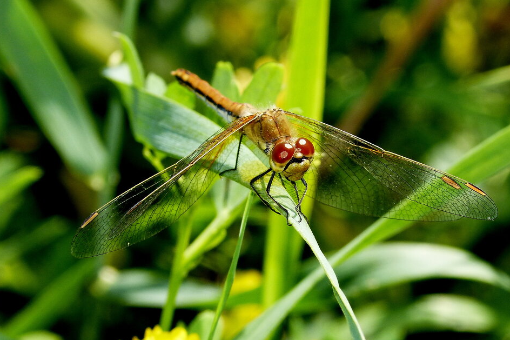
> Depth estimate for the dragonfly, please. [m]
0.115m
